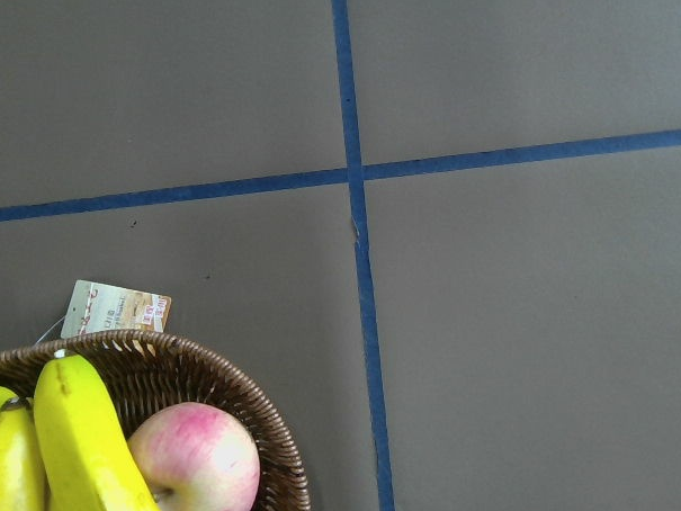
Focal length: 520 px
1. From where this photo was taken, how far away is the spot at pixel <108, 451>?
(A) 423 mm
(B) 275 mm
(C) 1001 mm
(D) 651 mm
B
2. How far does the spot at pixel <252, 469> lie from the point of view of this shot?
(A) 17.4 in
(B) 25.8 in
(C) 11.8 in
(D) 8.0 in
C
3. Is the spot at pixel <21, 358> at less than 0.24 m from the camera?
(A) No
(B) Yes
A
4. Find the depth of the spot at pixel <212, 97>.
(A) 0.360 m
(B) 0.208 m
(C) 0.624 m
A
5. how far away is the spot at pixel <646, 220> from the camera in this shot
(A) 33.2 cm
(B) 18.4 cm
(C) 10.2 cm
A
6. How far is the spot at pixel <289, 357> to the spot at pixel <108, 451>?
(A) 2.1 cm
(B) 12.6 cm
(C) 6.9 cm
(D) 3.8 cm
B
